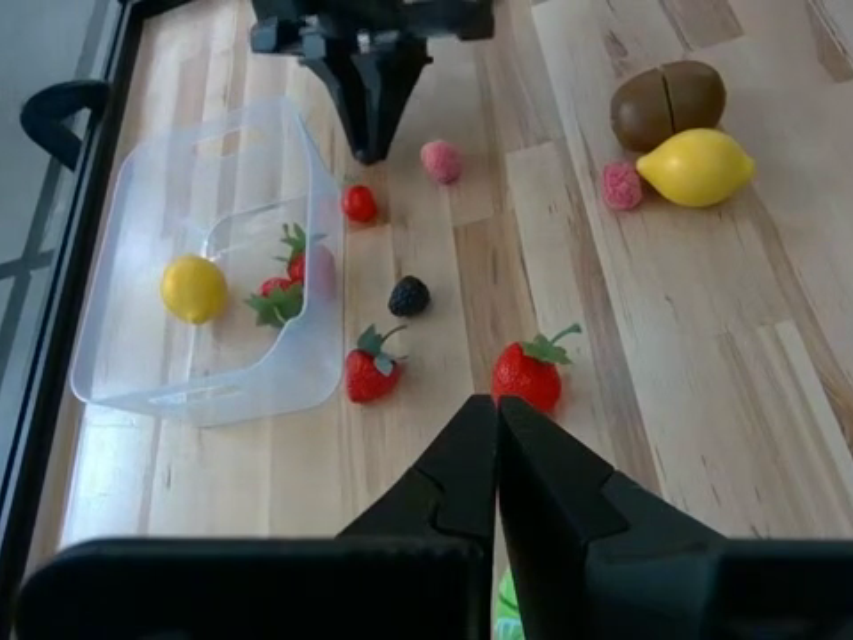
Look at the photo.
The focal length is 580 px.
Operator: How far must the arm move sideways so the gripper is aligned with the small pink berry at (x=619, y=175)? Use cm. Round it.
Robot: Right 9 centimeters.
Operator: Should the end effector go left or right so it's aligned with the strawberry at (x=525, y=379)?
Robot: Right.
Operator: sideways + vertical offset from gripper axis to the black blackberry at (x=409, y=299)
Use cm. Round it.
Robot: Left 4 centimeters, down 5 centimeters.
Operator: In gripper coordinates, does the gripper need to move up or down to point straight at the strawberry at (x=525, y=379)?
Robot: Down.
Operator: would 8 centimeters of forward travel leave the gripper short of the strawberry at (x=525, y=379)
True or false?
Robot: True.
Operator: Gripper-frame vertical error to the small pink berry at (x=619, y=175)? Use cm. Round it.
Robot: Up 2 centimeters.
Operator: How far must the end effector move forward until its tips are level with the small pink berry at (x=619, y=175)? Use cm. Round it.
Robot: 25 centimeters.
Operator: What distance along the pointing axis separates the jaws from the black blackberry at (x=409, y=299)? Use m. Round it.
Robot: 0.24 meters.
